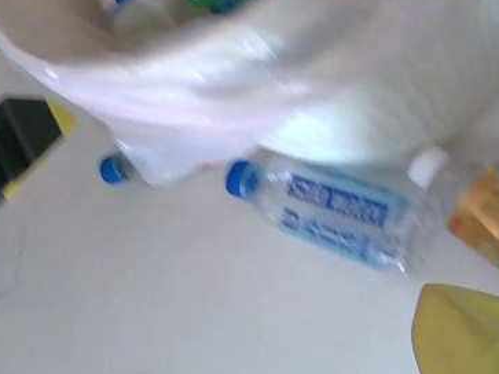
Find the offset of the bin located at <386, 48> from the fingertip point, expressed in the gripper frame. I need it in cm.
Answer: Right 7.6 cm, up 0.4 cm, forward 12.3 cm
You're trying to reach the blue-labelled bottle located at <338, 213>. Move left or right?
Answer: Right
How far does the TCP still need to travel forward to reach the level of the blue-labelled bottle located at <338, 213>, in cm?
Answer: Around 23.9 cm
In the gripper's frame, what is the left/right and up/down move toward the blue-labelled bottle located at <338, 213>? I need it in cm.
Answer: Right 10.9 cm, down 15.9 cm
